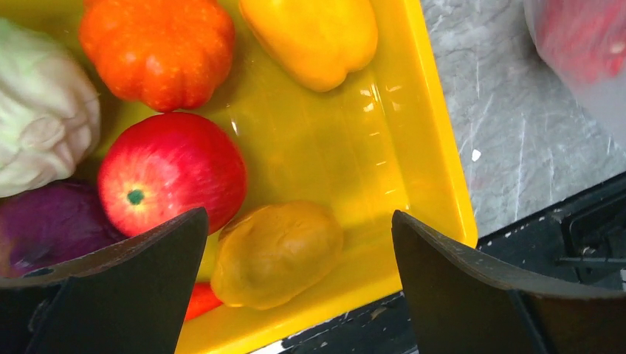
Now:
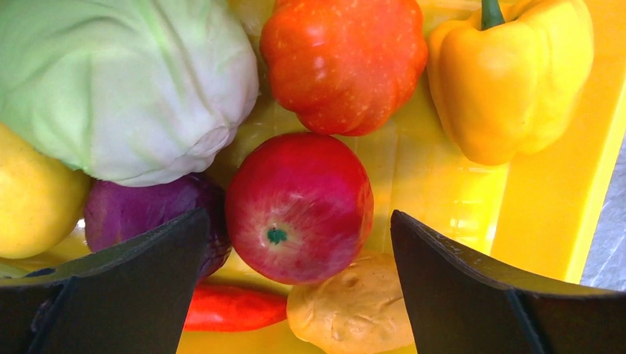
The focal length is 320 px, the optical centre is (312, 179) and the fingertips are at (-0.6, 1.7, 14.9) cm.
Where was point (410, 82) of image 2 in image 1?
[214, 39]
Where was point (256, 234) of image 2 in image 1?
[119, 202]
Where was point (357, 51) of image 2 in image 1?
[147, 27]
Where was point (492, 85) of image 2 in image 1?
[275, 17]
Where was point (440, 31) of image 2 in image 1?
out of view
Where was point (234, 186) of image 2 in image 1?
[98, 175]
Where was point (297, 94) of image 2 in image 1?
[116, 78]
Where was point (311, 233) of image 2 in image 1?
[161, 183]
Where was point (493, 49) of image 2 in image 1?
out of view
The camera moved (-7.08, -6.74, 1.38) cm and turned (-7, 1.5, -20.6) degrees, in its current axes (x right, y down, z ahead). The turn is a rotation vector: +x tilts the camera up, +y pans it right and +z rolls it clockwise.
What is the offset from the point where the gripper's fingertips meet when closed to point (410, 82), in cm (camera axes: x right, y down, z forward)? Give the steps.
Same point in image 1: (214, 39)
Lens distortion: small
Without the rotation = (214, 39) rotated by (7, -1.5, 20.6) degrees = (265, -41)
Disparity in x = 265 - 410 = -145 px
Pixels from centre = 265 - 312 = -47 px
Depth = (focal length × move right - pixels from centre × move ahead) / disparity = (320 × (-7.08) - (-47) × 1.38) / (-145) = (-2265.6 - (-64.86)) / (-145) = -2200.74 / (-145) = 15.2 cm
Right of the camera = (x - centre x) × depth / focal length = (410 - 312) × 15.2 / 320 = 4.7 cm
Down from the camera = (y - centre y) × depth / focal length = (82 - 179) × 15.2 / 320 = -4.6 cm
From the fingertips = (right, down, depth) - fingertips = (4.7, -4.6, 15.2) - (-0.6, 1.7, 14.9) = (5.3, -6.3, 0.3) cm
Between the fingers? no
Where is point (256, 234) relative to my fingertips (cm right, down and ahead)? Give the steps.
Same point in image 1: (119, 202)
Lens distortion: small
Without the rotation = (119, 202) rotated by (7, -1.5, 20.6) degrees = (117, 91)
Disparity in y = 91 - 234 = -143 px
Pixels from centre = 91 - 179 = -88 px
Depth = (focal length × move down - pixels from centre × move ahead) / disparity = (320 × (-6.74) - (-88) × 1.38) / (-143) = (-2156.8 - (-121.44)) / (-143) = -2035.36 / (-143) = 14.2 cm
Right of the camera = (x - centre x) × depth / focal length = (256 - 312) × 14.2 / 320 = -2.5 cm
Down from the camera = (y - centre y) × depth / focal length = (234 - 179) × 14.2 / 320 = 2.4 cm
From the fingertips = (right, down, depth) - fingertips = (-2.5, 2.4, 14.2) - (-0.6, 1.7, 14.9) = (-1.9, 0.7, -0.7) cm
Between the fingers? yes
